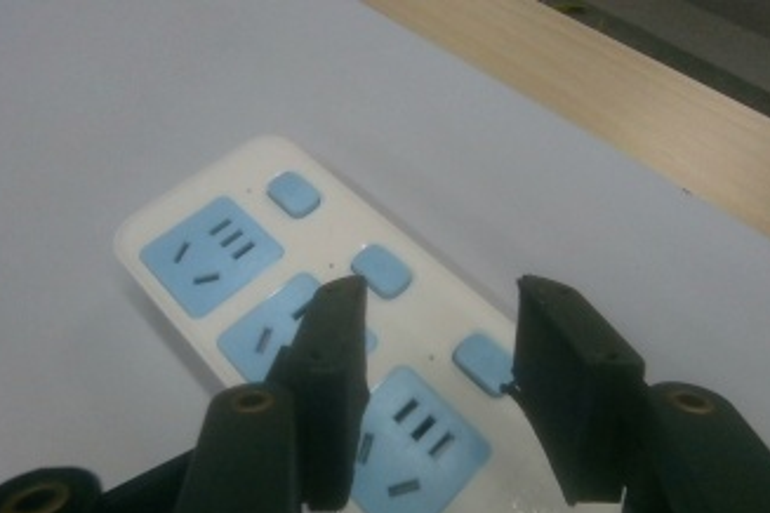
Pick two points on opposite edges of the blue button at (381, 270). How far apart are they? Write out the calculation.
Real size ≈ 1.9 cm
Edges: (362, 251), (402, 291)
Size in the image = √((402 - 362)² + (291 - 251)²) = 57 px
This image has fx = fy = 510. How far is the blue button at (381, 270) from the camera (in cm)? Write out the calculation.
Distance = focal length × real size / size in the image = 510 × 1.9 / 57 = 17.0 cm
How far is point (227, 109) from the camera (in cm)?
23.2
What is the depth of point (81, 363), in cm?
17.5
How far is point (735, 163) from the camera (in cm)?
25.5
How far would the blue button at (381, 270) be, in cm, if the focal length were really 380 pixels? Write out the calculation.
Distance = focal length × real size / size in the image = 380 × 1.9 / 57 = 12.7 cm
